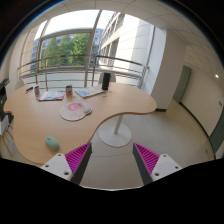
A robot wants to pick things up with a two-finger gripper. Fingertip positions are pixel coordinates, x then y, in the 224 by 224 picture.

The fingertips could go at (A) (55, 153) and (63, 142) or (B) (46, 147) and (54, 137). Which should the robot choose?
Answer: B

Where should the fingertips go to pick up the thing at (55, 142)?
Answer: [[47, 148], [56, 138]]

